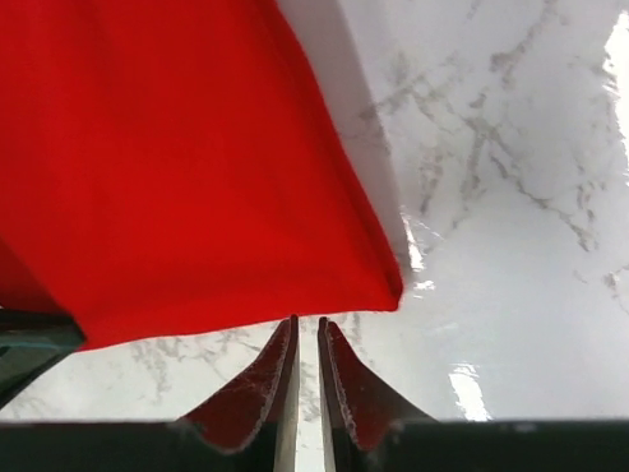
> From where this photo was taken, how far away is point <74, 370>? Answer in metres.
0.320 metres or so.
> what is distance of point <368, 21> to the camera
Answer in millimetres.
I'd say 153 millimetres.
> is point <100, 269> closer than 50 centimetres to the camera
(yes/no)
Yes
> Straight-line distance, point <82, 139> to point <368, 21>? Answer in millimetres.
I'd say 131 millimetres.
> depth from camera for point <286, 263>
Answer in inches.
It's 7.9 inches away.
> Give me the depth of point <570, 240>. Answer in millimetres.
Looks like 158 millimetres.
